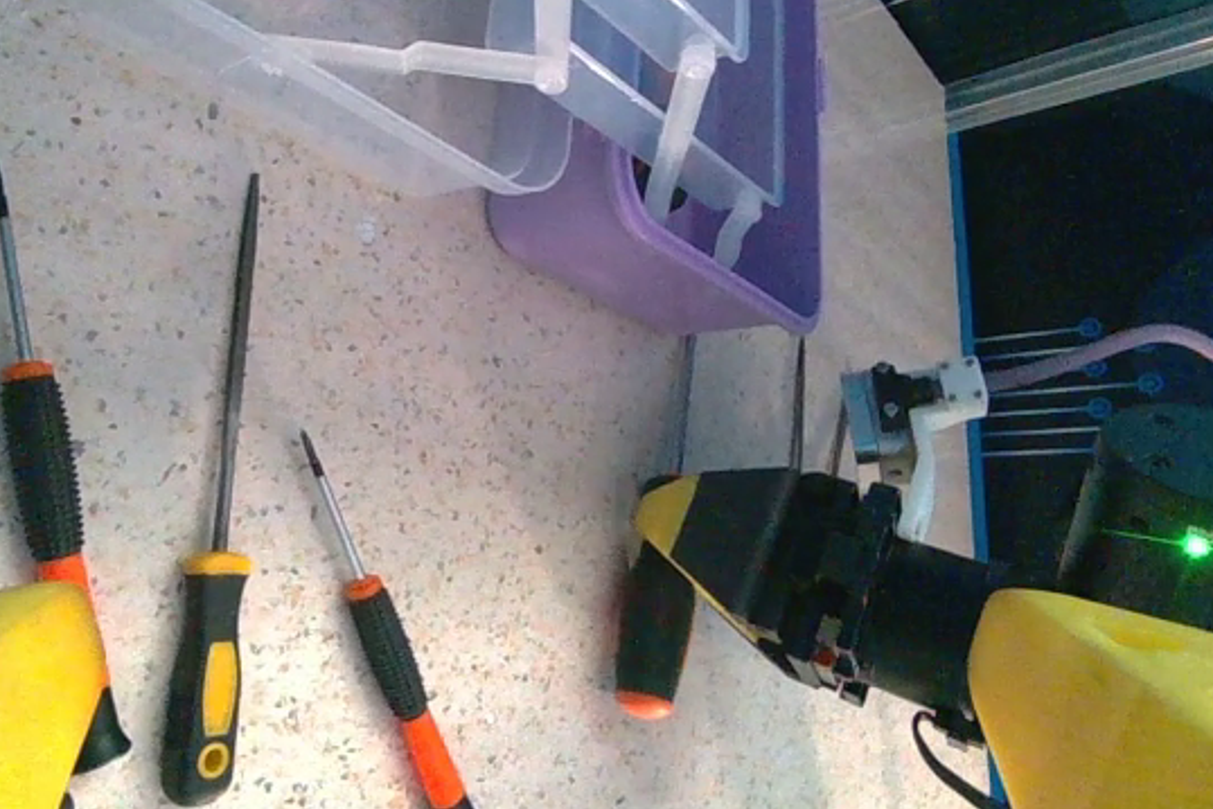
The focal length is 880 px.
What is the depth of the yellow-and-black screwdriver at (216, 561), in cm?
23.8
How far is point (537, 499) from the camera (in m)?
0.34
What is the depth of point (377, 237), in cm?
30.2
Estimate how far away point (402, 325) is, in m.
0.30
